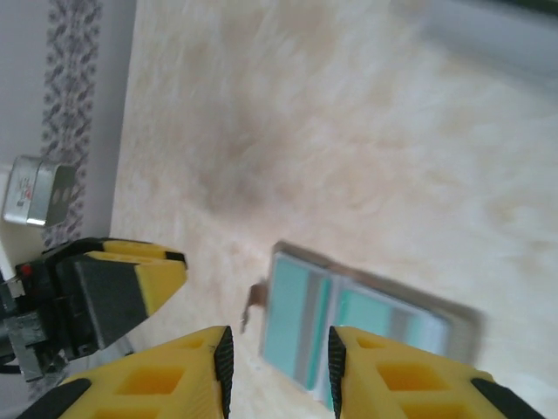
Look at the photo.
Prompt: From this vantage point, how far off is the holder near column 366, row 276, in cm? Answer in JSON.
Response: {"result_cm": 23}

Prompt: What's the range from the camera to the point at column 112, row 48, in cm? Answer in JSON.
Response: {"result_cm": 57}

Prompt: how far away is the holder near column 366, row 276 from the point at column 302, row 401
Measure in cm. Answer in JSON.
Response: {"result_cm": 12}

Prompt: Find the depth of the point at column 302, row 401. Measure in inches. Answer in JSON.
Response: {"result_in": 11}

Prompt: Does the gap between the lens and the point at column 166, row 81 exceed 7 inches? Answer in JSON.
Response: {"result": true}

